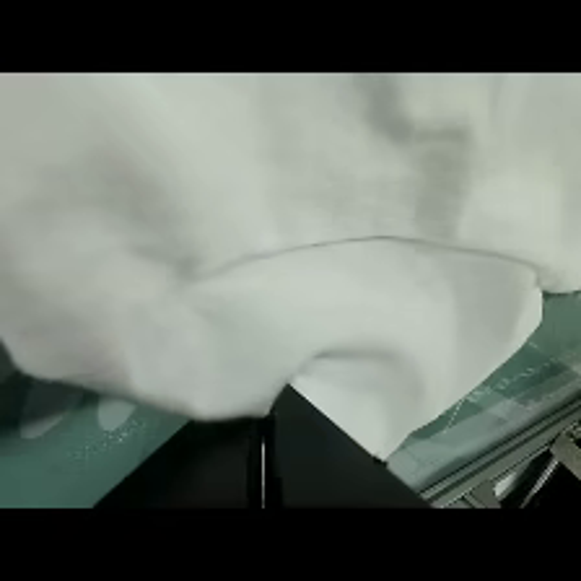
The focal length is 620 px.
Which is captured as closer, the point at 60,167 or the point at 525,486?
the point at 60,167

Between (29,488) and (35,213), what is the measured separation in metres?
0.072

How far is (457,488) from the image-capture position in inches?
15.15

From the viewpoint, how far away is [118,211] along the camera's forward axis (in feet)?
0.403

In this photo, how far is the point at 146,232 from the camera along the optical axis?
0.129 meters

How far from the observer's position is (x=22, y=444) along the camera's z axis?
13.9cm

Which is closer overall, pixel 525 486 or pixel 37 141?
pixel 37 141

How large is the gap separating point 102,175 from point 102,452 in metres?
0.075

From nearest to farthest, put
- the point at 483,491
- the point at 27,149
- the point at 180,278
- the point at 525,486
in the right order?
the point at 27,149, the point at 180,278, the point at 483,491, the point at 525,486

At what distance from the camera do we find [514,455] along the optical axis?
44.2 cm

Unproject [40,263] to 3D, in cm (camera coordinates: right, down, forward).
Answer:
(-4.3, -0.7, 11.5)

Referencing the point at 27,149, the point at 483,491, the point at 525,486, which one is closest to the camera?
the point at 27,149

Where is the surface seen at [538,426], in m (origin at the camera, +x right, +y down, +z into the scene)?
(0.199, 0.094, 0.464)

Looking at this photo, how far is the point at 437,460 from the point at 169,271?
265 mm

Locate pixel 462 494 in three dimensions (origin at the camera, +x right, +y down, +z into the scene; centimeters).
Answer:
(11.9, 12.0, 38.6)

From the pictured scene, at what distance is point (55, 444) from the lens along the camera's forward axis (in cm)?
14.5

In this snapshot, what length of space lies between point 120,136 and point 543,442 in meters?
0.456

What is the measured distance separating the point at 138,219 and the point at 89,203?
0.44 inches

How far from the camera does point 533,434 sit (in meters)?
0.466

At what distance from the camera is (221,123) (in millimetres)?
132

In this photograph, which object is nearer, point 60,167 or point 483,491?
point 60,167

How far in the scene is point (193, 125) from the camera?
127 millimetres

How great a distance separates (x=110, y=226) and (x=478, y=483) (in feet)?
1.141
